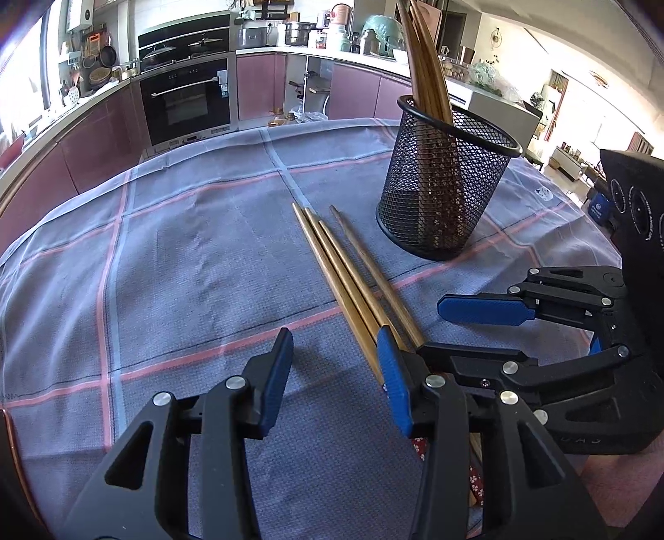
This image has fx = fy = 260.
> At which pixel can you see an oven, and how far away, in millimeters? Don't guess: give "n/a" if it isn't shown.
column 187, row 104, 1529mm
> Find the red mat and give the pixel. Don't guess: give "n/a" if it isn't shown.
n/a
> Am I right that the spot at pixel column 351, row 108 is closer to the camera than the spot at pixel column 365, row 406, or not?
no
> The spot at pixel column 266, row 223 or the spot at pixel column 302, row 389, which one's closer?
the spot at pixel column 302, row 389
